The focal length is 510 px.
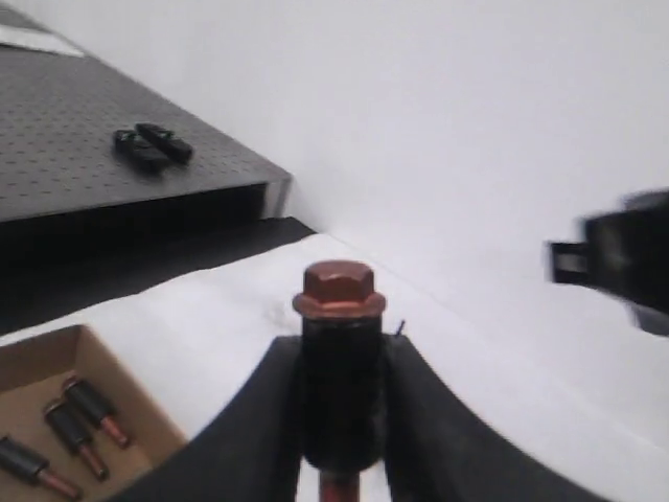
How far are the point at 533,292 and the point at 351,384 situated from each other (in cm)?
58.7

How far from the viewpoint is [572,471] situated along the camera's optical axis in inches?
20.93

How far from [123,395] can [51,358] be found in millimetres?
64

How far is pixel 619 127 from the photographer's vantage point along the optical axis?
541mm

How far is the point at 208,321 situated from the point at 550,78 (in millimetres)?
448

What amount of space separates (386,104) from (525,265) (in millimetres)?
271

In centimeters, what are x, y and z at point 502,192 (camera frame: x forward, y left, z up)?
(62.6, -21.3, 4.9)

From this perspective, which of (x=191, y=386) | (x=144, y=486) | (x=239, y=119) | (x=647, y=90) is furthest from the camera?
(x=239, y=119)

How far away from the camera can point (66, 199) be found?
533 mm

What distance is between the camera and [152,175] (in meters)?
0.641

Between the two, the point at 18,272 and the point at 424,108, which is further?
the point at 424,108

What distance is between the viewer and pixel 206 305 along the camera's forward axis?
1.751 feet

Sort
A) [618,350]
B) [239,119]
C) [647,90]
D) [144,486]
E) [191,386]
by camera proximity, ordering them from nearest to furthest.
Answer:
[144,486]
[191,386]
[647,90]
[618,350]
[239,119]

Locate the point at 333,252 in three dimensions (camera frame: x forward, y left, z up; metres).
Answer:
(0.724, -0.010, -0.028)

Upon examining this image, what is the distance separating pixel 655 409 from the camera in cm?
58.9

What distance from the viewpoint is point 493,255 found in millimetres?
650

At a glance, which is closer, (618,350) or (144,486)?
(144,486)

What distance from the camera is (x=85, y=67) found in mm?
871

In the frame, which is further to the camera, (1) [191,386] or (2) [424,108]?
(2) [424,108]

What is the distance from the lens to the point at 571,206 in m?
0.588

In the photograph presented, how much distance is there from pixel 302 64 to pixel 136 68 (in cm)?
37.7

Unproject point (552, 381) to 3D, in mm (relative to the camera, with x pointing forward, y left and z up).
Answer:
(649, -283, -187)

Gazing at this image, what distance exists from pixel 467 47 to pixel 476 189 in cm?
16.9
